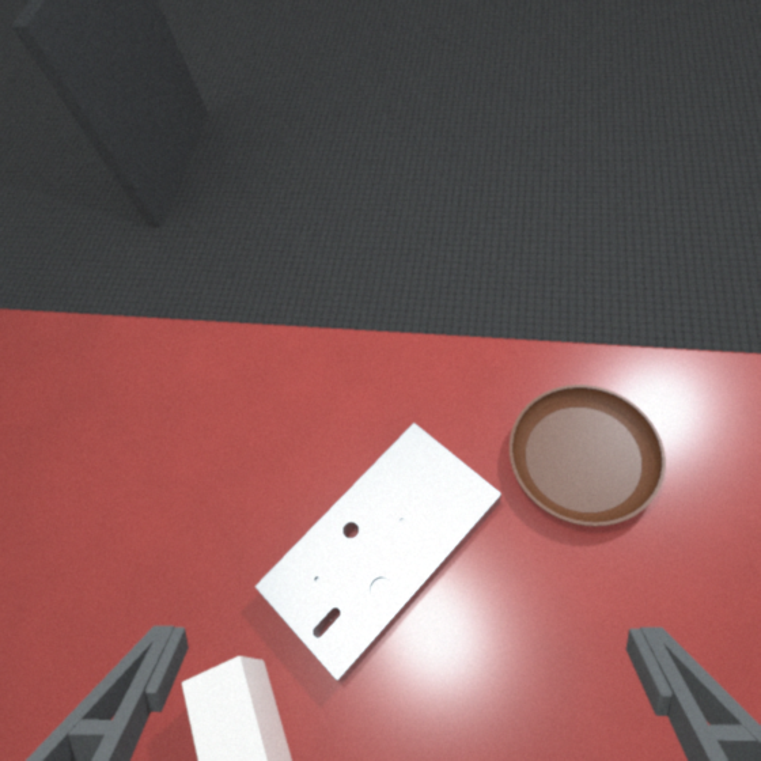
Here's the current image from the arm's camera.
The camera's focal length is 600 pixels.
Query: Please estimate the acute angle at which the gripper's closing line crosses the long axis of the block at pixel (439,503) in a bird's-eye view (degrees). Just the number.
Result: 46
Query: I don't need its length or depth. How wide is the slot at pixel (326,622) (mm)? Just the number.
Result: 8
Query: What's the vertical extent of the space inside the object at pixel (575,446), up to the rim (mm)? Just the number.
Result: 14
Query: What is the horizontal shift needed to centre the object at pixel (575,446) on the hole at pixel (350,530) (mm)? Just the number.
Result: 179
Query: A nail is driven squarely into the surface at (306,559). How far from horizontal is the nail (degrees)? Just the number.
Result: 90
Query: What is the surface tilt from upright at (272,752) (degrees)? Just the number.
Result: 0
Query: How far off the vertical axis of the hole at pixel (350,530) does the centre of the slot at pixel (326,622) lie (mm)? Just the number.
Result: 63
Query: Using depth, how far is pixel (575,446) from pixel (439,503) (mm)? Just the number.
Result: 115
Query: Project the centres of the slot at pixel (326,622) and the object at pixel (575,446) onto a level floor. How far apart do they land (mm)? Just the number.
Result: 218
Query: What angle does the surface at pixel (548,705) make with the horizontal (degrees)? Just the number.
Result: 0
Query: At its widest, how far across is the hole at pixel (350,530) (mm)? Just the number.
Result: 13
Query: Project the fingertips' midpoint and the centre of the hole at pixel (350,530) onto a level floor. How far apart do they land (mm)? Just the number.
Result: 115
